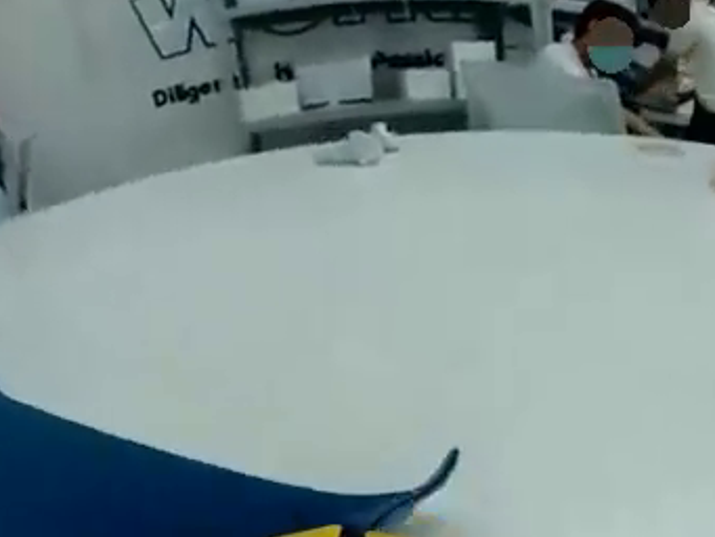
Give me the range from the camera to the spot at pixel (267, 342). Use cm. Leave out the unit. 32.4
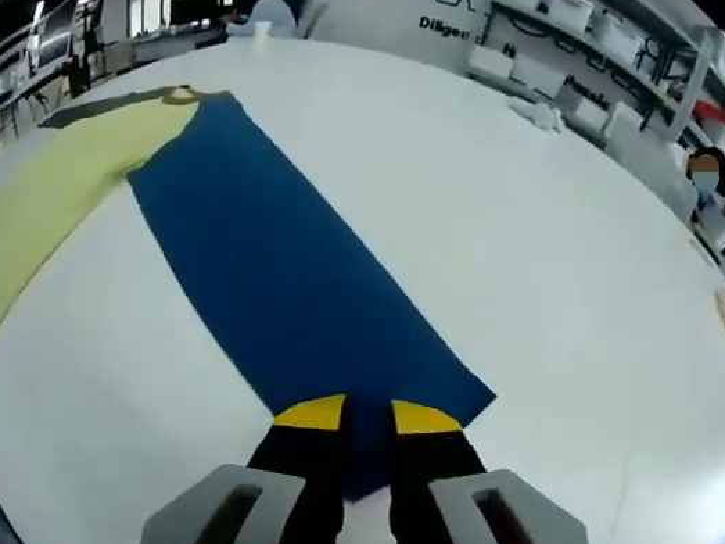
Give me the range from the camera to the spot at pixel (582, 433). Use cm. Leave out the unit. 12.2
